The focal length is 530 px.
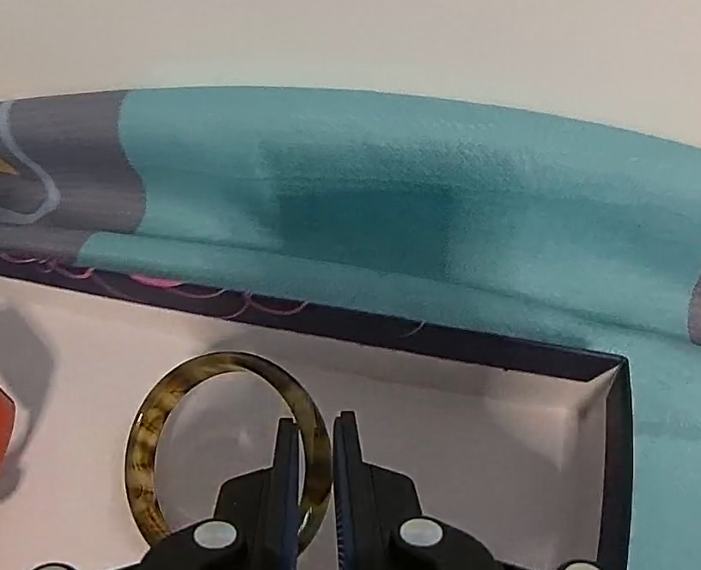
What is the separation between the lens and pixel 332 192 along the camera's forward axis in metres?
0.206

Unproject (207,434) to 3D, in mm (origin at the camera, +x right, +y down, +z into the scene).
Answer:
(-43, 46, 153)

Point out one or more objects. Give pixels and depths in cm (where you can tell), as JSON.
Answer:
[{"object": "box", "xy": [622, 422], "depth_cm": 11.8}, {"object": "bangle", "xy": [143, 447]}]

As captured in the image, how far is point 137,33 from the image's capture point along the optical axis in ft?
0.645

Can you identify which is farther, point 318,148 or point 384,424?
point 318,148

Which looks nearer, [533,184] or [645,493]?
[645,493]

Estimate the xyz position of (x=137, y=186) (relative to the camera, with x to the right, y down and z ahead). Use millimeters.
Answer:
(-102, -49, 237)

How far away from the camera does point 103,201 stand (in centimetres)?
25.0

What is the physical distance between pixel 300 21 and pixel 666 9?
132mm

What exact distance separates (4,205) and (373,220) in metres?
0.231

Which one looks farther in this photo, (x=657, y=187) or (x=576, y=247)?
(x=576, y=247)

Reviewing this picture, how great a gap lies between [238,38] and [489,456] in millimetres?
176

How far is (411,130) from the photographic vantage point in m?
0.186

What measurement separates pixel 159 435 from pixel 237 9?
0.513 feet

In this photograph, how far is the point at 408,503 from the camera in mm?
86

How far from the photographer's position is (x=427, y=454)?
14.5 centimetres

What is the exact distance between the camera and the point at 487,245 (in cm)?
20.2

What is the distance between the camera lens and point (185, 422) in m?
0.155
